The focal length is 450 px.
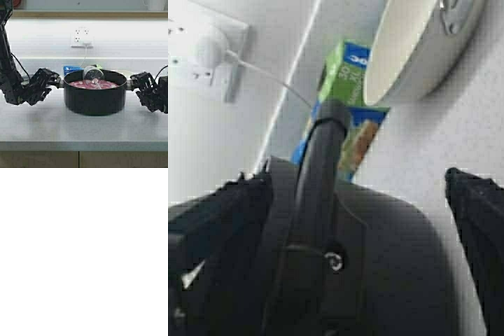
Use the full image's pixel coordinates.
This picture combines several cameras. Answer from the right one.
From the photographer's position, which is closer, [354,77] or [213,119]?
[354,77]

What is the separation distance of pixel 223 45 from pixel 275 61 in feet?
0.177

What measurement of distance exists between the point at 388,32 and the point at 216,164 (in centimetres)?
33.2

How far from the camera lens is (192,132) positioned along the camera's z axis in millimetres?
575

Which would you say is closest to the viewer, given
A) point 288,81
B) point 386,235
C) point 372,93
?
point 386,235

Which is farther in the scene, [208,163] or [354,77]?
[208,163]

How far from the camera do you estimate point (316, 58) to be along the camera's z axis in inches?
17.93

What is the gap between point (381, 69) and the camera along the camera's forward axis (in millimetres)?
365

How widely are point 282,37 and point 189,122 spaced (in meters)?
0.181

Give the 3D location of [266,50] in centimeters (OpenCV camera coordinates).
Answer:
(-7.2, -12.1, 46.9)

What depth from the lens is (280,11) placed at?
1.432 ft

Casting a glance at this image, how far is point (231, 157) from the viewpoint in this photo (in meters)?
0.599

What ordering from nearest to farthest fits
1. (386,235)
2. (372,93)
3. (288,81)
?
(386,235) → (372,93) → (288,81)

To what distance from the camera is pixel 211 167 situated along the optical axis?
620mm

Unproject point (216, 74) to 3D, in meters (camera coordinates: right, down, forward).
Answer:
(-0.130, -0.103, 0.504)

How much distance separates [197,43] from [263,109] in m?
0.101

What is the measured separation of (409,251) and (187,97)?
409mm

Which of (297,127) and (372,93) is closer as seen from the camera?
(372,93)

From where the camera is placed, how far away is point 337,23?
424mm

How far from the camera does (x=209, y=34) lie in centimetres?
46.4

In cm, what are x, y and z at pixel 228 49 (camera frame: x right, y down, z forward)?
(-11.1, -12.4, 47.7)

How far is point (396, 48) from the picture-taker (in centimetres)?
36.5

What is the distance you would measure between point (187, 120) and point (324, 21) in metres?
0.230
